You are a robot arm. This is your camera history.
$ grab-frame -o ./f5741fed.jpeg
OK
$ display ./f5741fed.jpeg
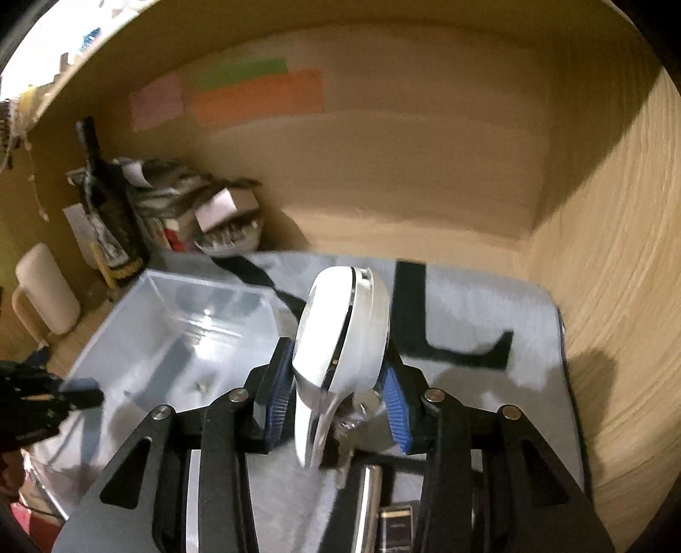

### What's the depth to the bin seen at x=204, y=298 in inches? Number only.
9.4

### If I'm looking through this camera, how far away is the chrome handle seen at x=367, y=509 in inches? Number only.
5.1

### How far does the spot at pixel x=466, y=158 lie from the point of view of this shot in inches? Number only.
11.2

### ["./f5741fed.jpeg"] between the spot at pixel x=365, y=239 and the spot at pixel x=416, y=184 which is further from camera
spot at pixel x=365, y=239

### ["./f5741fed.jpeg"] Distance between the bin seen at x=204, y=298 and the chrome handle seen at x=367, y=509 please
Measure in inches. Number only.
9.1

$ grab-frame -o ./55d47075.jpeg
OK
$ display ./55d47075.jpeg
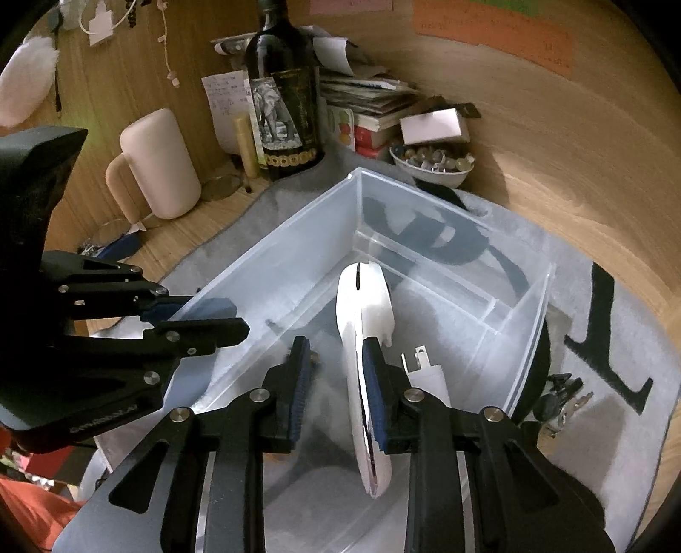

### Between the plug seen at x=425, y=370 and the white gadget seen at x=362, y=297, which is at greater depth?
white gadget

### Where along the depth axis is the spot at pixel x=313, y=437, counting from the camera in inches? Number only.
5.8

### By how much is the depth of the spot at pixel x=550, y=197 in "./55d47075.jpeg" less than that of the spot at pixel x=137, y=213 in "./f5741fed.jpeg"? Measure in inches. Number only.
2.0

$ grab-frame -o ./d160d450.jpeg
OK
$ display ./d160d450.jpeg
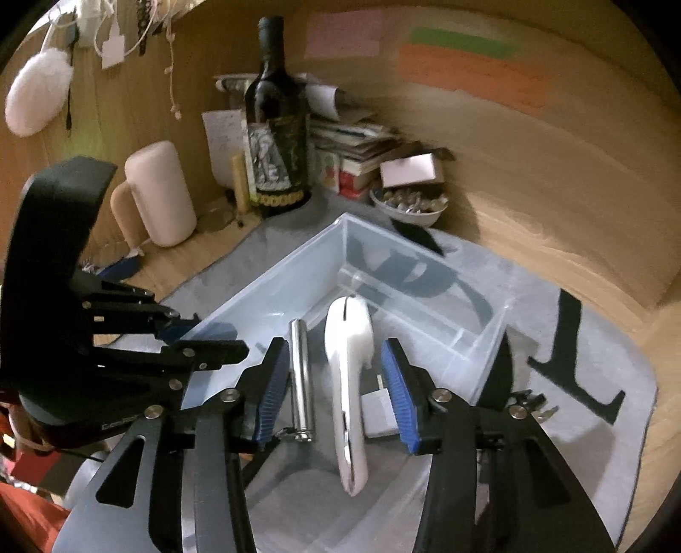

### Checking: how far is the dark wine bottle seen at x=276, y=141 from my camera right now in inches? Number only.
10.1

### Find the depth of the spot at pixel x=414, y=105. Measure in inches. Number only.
11.8

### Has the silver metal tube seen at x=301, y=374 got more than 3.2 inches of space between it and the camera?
yes

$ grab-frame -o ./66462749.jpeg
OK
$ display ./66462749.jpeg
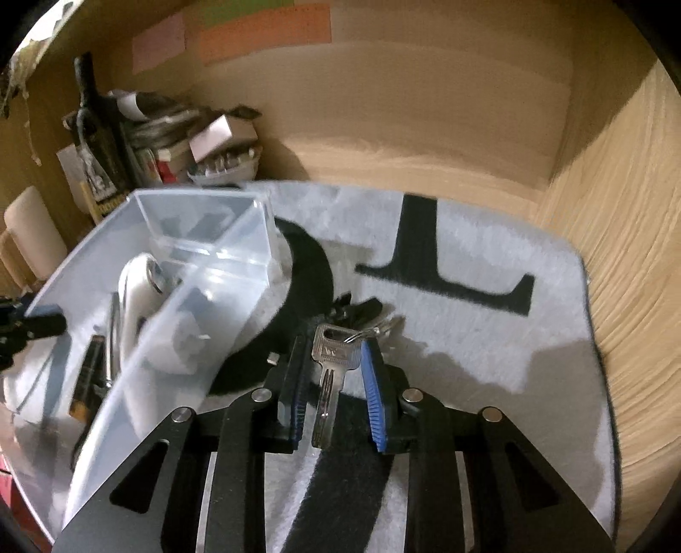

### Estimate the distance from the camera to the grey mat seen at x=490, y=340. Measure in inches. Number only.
6.7

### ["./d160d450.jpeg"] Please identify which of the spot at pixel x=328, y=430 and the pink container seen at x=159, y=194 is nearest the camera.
spot at pixel x=328, y=430

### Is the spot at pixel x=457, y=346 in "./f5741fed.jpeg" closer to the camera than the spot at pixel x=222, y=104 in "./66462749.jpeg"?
yes

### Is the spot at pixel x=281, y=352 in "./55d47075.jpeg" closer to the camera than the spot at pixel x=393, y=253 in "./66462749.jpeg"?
yes

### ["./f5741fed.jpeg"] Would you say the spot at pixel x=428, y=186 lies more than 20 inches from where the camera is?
no

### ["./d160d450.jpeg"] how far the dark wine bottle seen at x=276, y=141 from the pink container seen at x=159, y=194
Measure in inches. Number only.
7.0

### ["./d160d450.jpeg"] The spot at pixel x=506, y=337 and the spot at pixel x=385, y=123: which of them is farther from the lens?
spot at pixel x=385, y=123

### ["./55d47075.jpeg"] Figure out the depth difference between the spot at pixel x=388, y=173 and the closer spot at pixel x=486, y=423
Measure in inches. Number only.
8.5

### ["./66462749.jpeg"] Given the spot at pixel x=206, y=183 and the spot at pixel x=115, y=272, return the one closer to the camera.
spot at pixel x=115, y=272

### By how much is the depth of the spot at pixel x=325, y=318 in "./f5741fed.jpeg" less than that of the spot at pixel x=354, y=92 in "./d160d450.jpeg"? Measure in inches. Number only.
9.2

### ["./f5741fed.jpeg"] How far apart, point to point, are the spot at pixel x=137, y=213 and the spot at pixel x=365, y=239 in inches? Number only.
13.9

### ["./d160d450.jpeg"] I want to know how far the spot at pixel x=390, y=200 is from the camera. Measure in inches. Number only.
12.7

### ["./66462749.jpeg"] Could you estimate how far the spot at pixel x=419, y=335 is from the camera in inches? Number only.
7.0

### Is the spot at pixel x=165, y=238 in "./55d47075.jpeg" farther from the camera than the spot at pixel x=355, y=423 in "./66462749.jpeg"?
yes

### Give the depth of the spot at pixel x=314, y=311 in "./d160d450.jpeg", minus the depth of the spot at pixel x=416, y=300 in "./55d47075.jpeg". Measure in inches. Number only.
1.9

